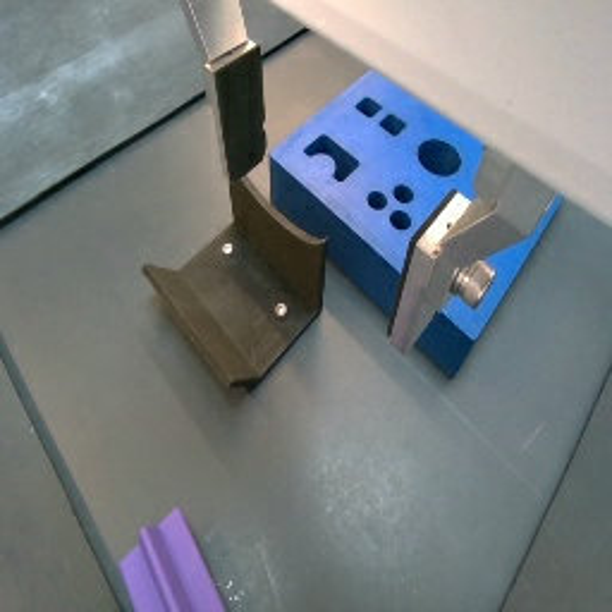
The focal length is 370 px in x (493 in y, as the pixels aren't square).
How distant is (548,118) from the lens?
6.5cm

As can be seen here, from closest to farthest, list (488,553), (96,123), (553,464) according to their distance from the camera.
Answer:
(488,553), (553,464), (96,123)

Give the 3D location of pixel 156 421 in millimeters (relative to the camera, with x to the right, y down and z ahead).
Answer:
(-115, 70, 300)

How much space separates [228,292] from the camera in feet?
1.136

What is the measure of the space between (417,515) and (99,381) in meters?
0.268

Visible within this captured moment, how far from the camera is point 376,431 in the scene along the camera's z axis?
0.299 metres

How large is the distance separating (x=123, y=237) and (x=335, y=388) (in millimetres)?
247

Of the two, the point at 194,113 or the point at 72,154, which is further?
the point at 194,113

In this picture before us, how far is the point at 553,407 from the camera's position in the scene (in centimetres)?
30.9

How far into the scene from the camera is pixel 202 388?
31.3cm

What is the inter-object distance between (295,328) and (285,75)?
314 millimetres

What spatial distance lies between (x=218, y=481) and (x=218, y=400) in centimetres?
5.0

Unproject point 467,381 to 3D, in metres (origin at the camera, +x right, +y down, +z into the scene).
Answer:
(0.144, 0.049, 0.319)

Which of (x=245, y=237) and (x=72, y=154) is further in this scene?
(x=72, y=154)

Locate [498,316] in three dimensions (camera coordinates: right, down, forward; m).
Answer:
(0.187, 0.008, 0.348)

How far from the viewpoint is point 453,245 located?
10.7 cm

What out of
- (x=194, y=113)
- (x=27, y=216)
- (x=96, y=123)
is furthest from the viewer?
(x=194, y=113)

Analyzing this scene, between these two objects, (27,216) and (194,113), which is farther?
(194,113)

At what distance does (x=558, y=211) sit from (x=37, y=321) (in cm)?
53.9

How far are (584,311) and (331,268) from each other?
0.242 m

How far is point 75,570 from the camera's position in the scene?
0.236 metres

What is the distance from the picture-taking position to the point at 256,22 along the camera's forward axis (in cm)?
52.0

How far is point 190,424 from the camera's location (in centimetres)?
29.9
